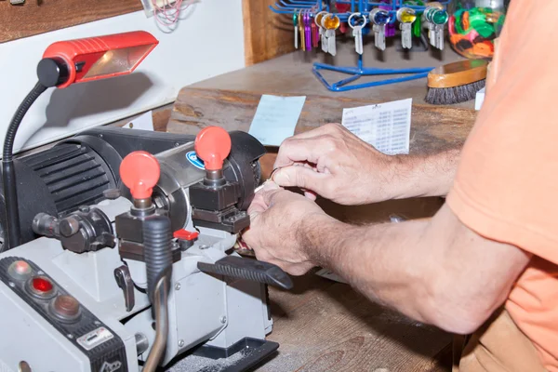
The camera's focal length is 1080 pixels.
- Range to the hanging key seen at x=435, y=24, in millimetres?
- I'd estimate 1795 millimetres.
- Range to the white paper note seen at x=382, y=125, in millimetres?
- I'd estimate 1658 millimetres.
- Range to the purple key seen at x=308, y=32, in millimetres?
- I'd estimate 1857 millimetres.
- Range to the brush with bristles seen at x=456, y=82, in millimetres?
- I'd estimate 1637 millimetres.
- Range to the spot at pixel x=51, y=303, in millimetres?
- I'd estimate 1126 millimetres.
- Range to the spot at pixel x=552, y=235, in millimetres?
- I'd estimate 1063 millimetres.
